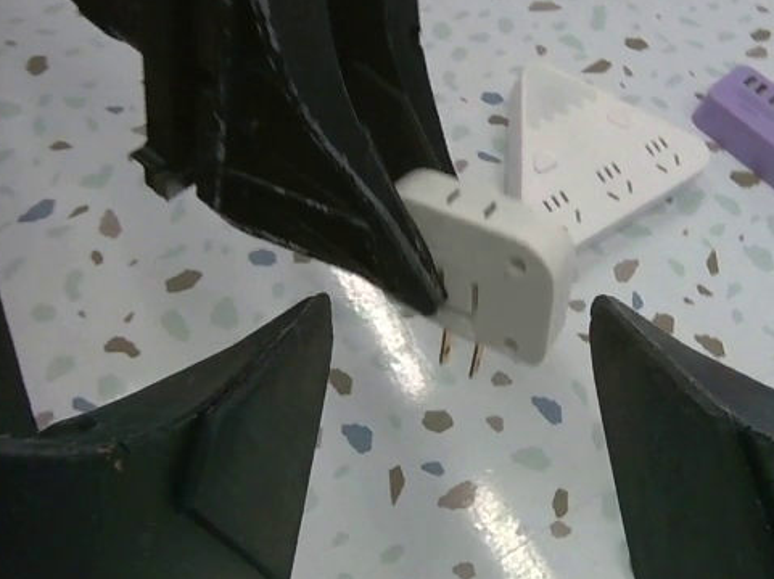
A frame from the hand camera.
Operator: Say right or left: where is the white power strip at column 592, row 160 relative to the gripper jaws in the photo?
Robot: right
Operator: relative to the purple power strip at column 747, row 113, is the white power strip at column 592, row 160 left or right in the picture?
Robot: left
